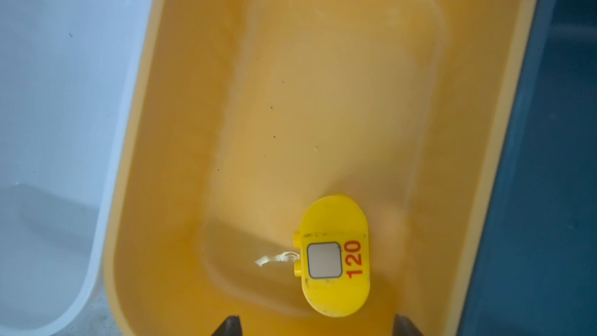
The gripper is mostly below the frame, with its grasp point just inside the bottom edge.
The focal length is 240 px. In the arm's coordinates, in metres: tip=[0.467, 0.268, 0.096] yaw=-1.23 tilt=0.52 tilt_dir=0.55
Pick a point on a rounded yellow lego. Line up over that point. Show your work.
Rounded yellow lego: pixel (331, 238)
Where the gripper would land: (322, 291)
Error right in the picture ≈ 0.005 m
Error up in the picture ≈ 0.028 m
Picture right, in the arm's axes = (cos(yaw), sin(yaw)) = (cos(-1.23), sin(-1.23)) = (0.334, -0.942)
Picture up, in the arm's axes = (-sin(yaw), cos(yaw)) = (0.942, 0.334)
Move = error right × picture right + error up × picture up = 0.005 × (0.334, -0.942) + 0.028 × (0.942, 0.334) = (0.028, 0.005) m
Goal = tip + move = (0.467, 0.268) + (0.028, 0.005) = (0.495, 0.273) m
Length of the move = √(0.028² + 0.005²) = 0.028 m
Lined up before moving (within 0.02 m)? 0.028 ≥ 0.02, so no
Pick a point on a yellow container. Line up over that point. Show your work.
Yellow container: pixel (316, 85)
Where the gripper would land: (322, 291)
Error right in the picture ≈ -0.006 m
Error up in the picture ≈ 0.121 m
Picture right, in the arm's axes = (cos(yaw), sin(yaw)) = (cos(-1.23), sin(-1.23)) = (0.334, -0.942)
Picture up, in the arm's axes = (-sin(yaw), cos(yaw)) = (0.942, 0.334)
Move = error right × picture right + error up × picture up = -0.006 × (0.334, -0.942) + 0.121 × (0.942, 0.334) = (0.112, 0.046) m
Goal = tip + move = (0.467, 0.268) + (0.112, 0.046) = (0.579, 0.314) m
Length of the move = √(0.112² + 0.046²) = 0.121 m
Lined up before moving (within 0.02 m)? 0.121 ≥ 0.02, so no
